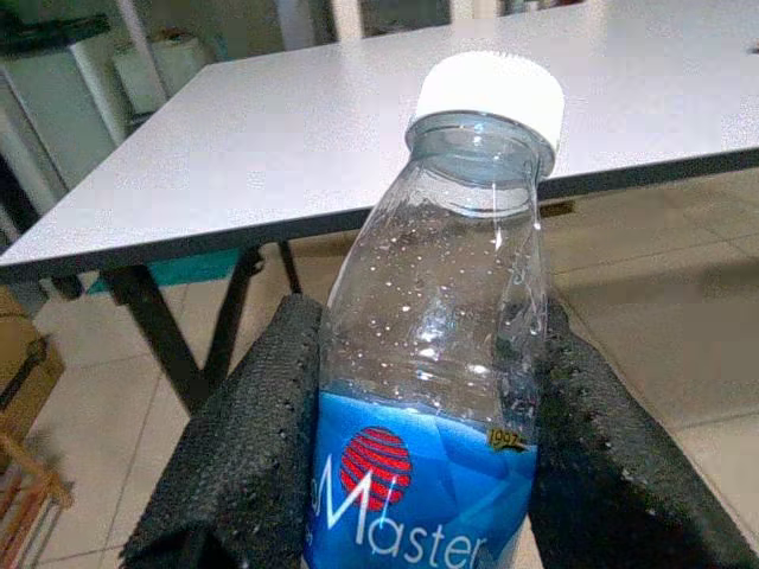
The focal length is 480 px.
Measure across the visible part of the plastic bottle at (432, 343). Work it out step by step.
Actual size ≈ 3.5 cm
Edges: (323, 336), (543, 351)
Apparent size = sqrt((543 - 323)^2 + (351 - 336)^2) = 221 px
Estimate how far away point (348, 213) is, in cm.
33.9
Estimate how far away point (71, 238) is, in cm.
36.1
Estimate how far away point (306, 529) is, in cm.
6.9
